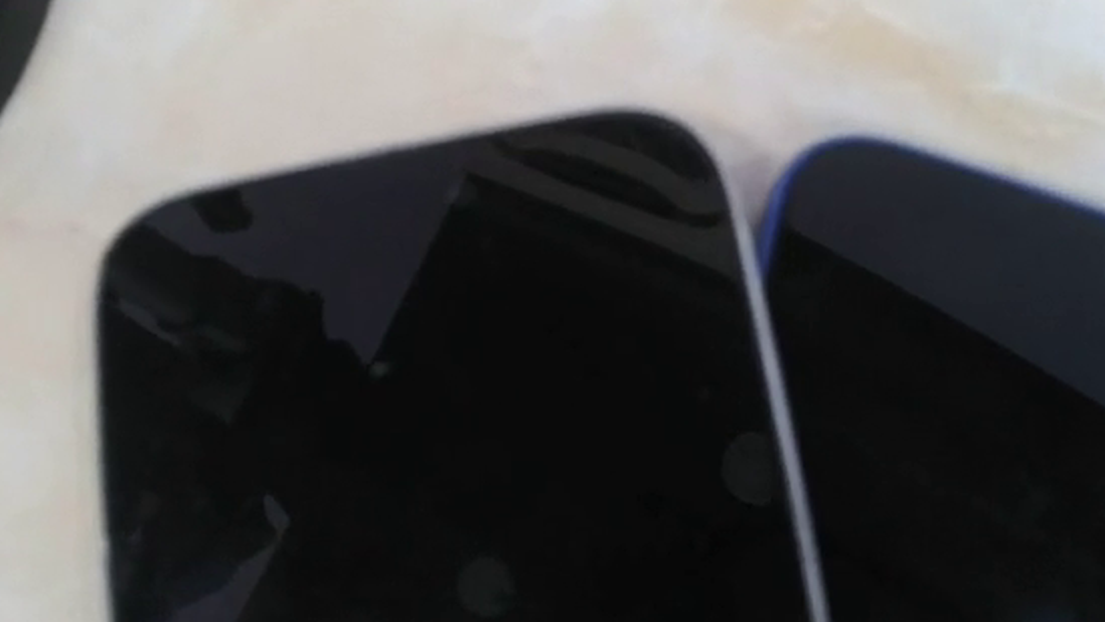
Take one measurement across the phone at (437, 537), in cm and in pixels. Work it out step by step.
True size ≈ 7.0 cm
Opposite edges: (112, 568), (799, 504)
Apparent size = √((799 − 112)² + (568 − 504)²) = 690 px
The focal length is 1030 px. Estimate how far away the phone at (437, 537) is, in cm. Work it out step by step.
Depth = focal length × true size ÷ apparent size = 1030 × 7.0 ÷ 690 = 10.4 cm
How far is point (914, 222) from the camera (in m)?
0.110
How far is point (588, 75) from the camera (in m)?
0.123
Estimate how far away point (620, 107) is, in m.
0.120
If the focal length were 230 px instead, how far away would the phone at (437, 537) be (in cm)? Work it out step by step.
Depth = focal length × true size ÷ apparent size = 230 × 7.0 ÷ 690 = 2.3 cm
